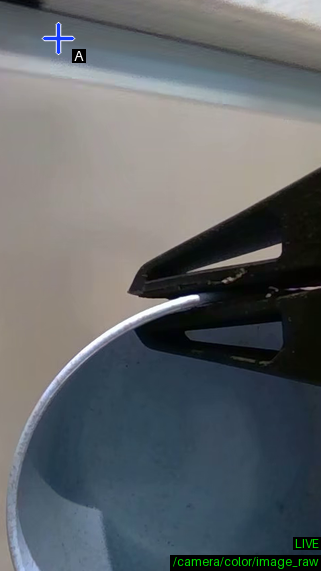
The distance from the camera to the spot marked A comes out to 181 millimetres.
